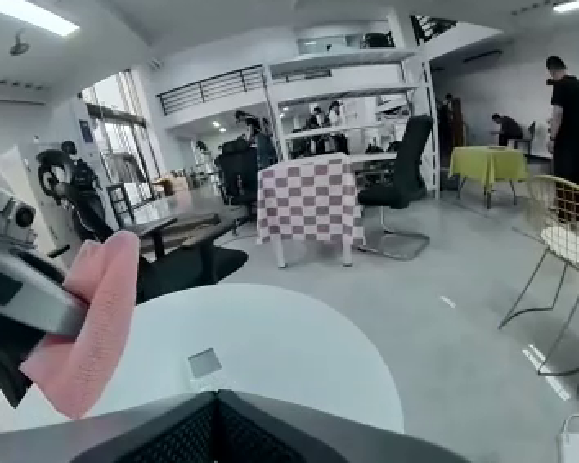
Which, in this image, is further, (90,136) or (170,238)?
(90,136)

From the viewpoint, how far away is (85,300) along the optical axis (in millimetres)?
115

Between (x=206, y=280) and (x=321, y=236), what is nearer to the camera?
(x=206, y=280)

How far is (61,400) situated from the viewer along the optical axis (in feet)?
0.245

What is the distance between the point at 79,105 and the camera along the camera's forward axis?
132.35 inches

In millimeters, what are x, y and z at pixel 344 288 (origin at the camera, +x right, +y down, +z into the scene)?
(356, 355, 1582)

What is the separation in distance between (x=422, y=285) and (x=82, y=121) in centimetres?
549.2

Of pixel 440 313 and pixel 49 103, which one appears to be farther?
pixel 49 103

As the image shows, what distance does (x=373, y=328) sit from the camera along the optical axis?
121.9 cm

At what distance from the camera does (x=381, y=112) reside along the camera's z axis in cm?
295.9

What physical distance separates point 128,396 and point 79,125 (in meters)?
5.180

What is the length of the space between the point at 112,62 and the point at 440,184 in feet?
16.432

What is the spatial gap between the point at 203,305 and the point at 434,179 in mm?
3669

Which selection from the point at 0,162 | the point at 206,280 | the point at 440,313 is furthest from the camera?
the point at 0,162

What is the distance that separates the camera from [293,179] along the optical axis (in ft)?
5.520

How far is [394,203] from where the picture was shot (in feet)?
5.734

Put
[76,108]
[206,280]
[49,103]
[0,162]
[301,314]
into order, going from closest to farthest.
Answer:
[301,314] → [206,280] → [0,162] → [49,103] → [76,108]

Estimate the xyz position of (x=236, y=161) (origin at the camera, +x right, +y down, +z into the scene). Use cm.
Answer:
(-65.3, -91.9, 313.2)

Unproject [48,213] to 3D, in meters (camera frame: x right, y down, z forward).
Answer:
(-2.794, -0.338, 2.057)

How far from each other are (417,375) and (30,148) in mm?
4001

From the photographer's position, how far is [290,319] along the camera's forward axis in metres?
0.347

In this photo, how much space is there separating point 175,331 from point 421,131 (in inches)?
74.42

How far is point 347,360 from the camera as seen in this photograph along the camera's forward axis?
0.268 m
